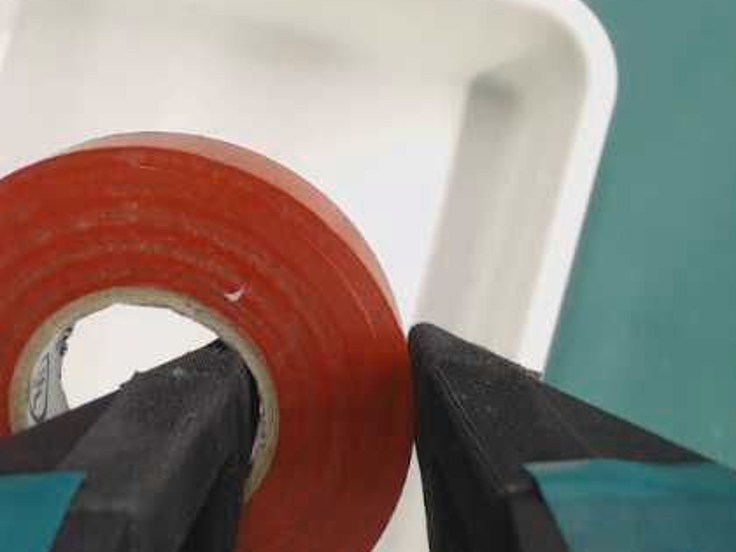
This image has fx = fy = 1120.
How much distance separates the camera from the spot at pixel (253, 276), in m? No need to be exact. It's about 0.15 m away.
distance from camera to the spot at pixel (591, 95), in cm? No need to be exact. The camera is 35 cm from the spot at pixel (591, 95).
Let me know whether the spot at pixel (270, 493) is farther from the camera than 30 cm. no
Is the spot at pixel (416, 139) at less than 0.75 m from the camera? yes
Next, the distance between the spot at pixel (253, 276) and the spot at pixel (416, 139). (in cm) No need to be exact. I'd say 25 cm.
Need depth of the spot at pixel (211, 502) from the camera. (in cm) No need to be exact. I'd estimate 13 cm.
